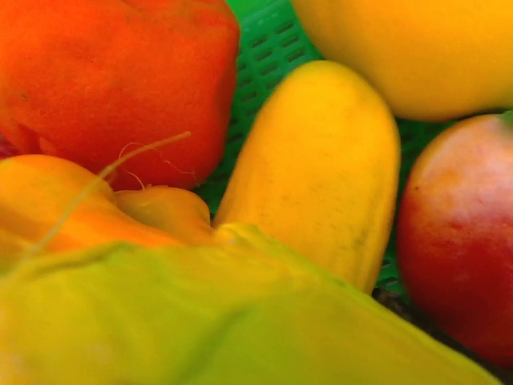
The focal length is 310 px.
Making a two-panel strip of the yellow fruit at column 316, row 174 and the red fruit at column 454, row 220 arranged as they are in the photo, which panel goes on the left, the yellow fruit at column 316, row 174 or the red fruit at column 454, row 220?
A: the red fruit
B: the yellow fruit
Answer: B
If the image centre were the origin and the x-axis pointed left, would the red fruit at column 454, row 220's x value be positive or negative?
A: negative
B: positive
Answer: A
